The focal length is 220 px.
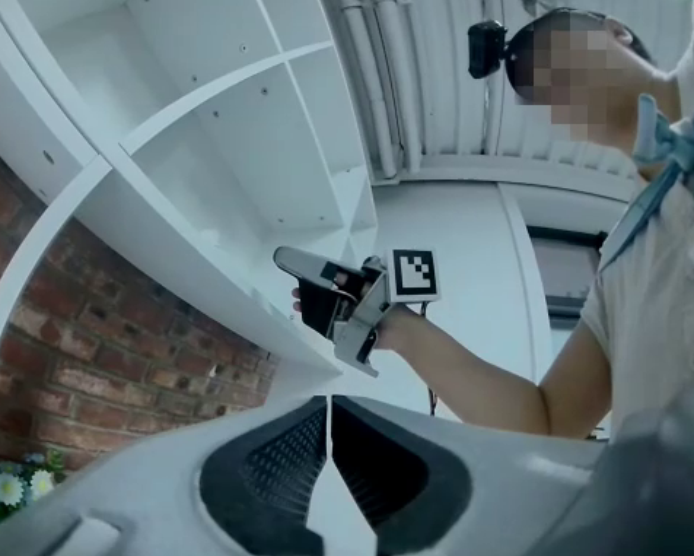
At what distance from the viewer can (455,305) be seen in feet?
3.415

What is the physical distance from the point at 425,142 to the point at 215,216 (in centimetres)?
169.6

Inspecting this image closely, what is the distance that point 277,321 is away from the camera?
32.5cm

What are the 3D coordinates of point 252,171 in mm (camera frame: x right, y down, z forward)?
(-222, -259, 476)

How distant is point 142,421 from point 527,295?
1.528 meters

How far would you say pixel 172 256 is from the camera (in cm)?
21.3

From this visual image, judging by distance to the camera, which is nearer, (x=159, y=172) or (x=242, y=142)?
(x=159, y=172)

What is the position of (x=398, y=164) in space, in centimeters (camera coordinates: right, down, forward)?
(39.3, -85.5, 155.3)

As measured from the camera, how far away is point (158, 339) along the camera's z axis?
379mm

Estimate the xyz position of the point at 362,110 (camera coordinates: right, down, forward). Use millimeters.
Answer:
(103, -1006, 1153)

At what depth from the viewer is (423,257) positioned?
24.5cm

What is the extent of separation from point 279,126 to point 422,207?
131.6cm

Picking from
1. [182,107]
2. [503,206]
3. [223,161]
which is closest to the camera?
[182,107]

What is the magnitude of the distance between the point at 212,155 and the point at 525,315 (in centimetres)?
135.8

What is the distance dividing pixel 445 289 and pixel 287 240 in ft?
2.824

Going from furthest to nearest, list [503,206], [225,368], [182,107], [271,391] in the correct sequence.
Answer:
[503,206] > [271,391] > [225,368] > [182,107]

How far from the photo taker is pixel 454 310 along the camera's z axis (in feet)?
3.380

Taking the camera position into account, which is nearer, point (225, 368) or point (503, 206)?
point (225, 368)

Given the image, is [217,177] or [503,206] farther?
[503,206]

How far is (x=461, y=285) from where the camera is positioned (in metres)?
1.096

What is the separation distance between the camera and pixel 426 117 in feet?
4.512

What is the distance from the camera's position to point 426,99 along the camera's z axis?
4.169 ft

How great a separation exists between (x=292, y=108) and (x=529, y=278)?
1.288 m
